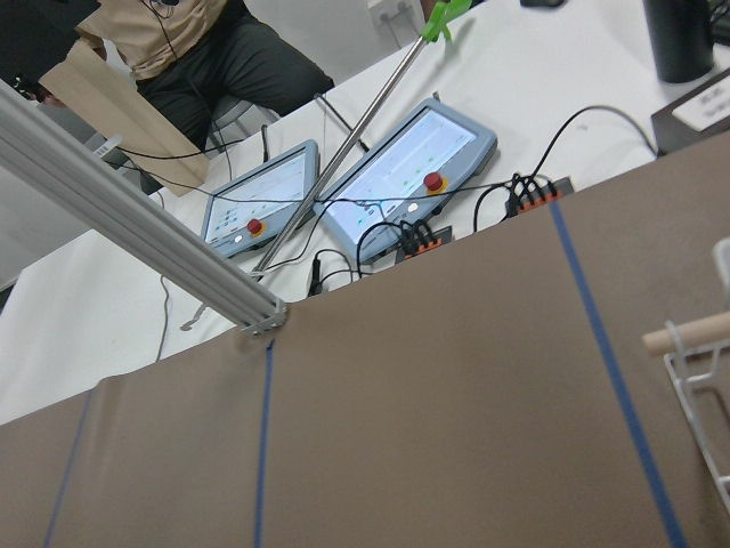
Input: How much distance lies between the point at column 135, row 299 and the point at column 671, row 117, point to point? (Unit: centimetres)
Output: Best guess: 108.2 centimetres.
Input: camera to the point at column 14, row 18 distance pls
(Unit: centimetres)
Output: Approximately 100.2 centimetres.
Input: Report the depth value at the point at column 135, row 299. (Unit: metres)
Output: Somewhere near 1.196 metres.
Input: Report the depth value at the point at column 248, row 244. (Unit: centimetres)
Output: It's about 101.3 centimetres away.
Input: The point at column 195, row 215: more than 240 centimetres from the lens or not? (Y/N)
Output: N
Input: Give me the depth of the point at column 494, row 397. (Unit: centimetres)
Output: It's 50.5 centimetres away.
